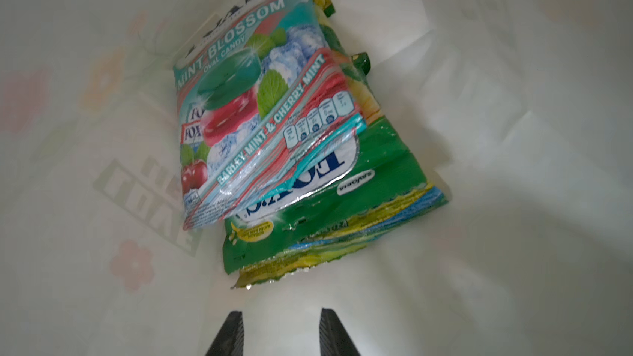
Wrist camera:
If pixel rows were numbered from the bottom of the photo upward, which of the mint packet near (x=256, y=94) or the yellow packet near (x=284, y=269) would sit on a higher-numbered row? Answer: the mint packet
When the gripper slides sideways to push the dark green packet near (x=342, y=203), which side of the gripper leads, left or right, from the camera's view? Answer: right
